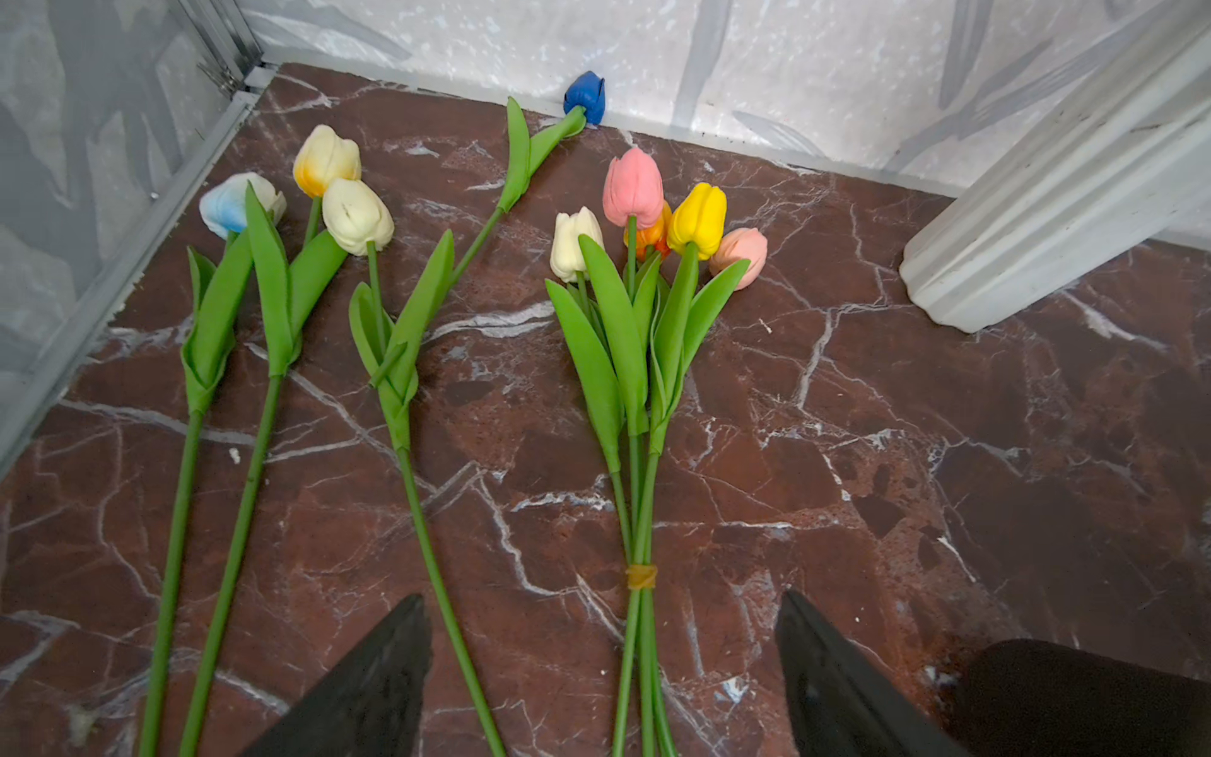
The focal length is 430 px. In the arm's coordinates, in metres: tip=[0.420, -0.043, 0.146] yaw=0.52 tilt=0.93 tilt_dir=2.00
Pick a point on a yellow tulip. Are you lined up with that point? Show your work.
Yellow tulip: at (696, 227)
Where the gripper would land if lowered vertically: (566, 612)
Offset right in the image ~ 0.070 m
Offset up in the image ~ 0.195 m
Image right, in the arm's axes = (cos(yaw), sin(yaw)) = (cos(0.52), sin(0.52)) = (0.868, 0.497)
Image up, in the arm's axes = (-sin(yaw), cos(yaw)) = (-0.497, 0.868)
Move = offset right * image right + offset up * image up = 0.070 * (0.868, 0.497) + 0.195 * (-0.497, 0.868) = (-0.036, 0.204) m
Target = tip + move = (0.420, -0.043) + (-0.036, 0.204) = (0.384, 0.161) m
Distance to move = sqrt((-0.036)**2 + 0.204**2) = 0.207 m
Lined up (within 0.02 m)? 0.207 >= 0.02, so no
